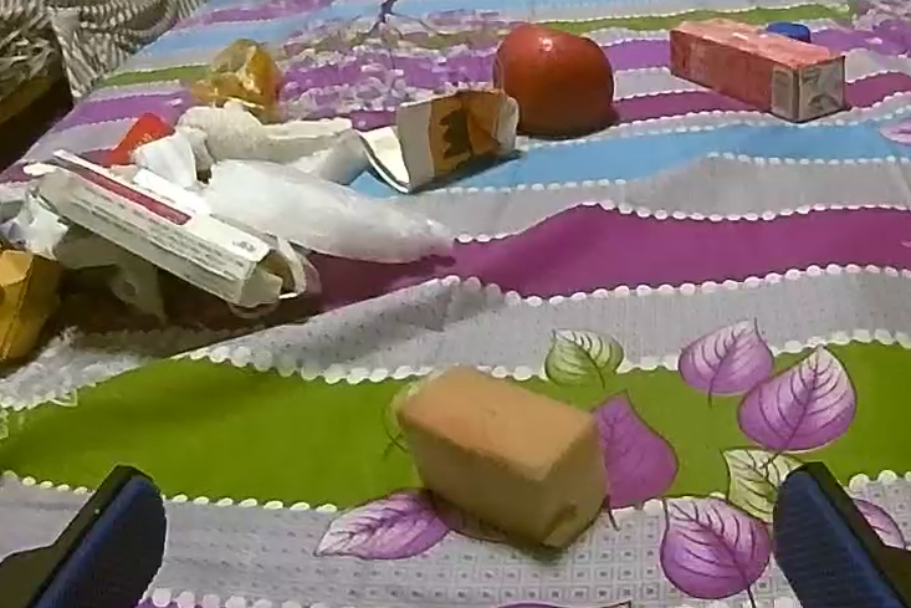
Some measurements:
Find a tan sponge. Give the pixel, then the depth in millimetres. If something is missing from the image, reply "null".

(505, 455), 192 millimeters

